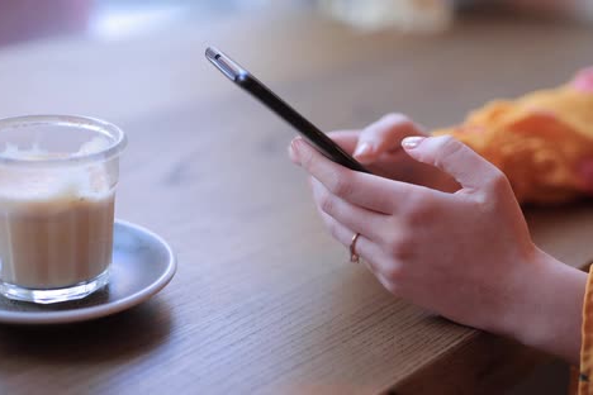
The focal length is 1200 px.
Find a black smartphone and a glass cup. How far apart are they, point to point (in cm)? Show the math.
Black smartphone: at (283, 109), depth ≈ 61.4 cm
Glass cup: at (46, 204), depth ≈ 62.3 cm
Gap in the image plane ≈ 13.2 cm
Depth gap = 62.3 − 61.4 = 0.9 cm
Straight-line distance = √(gap in the image plane² + depth gap²) = √(13.2² + 0.9²) = 13.2 cm
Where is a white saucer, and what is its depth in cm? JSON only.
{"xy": [121, 294], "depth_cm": 65.5}
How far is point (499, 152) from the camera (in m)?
0.835
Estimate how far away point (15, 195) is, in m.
0.621
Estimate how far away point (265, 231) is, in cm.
78.0
